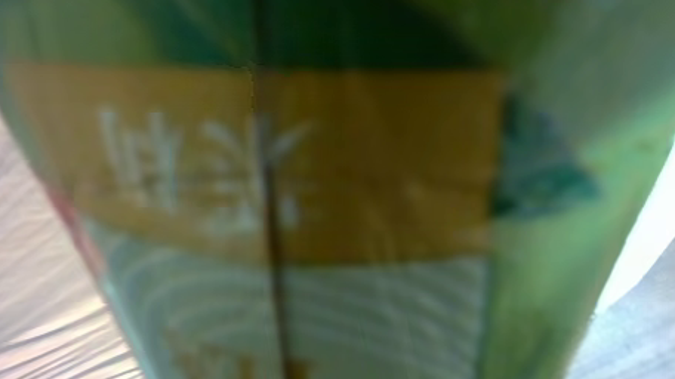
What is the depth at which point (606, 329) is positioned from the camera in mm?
252

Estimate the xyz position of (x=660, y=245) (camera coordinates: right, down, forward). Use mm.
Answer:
(161, 28, 231)

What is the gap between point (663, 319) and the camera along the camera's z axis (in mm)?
247

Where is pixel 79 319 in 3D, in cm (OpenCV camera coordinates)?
(-14.9, 7.5, 28.1)

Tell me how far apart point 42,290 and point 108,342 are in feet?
0.156

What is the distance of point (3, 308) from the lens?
11.18 inches

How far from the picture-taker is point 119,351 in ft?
0.935

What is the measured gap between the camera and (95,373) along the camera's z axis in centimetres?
29.1

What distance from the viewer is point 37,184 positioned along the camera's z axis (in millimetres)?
259

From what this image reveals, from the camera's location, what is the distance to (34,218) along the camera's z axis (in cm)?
26.5

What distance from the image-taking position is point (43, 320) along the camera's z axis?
28.4 centimetres

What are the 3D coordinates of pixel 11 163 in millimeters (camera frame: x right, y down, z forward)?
(-172, -14, 257)

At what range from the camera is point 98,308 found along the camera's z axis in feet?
0.913
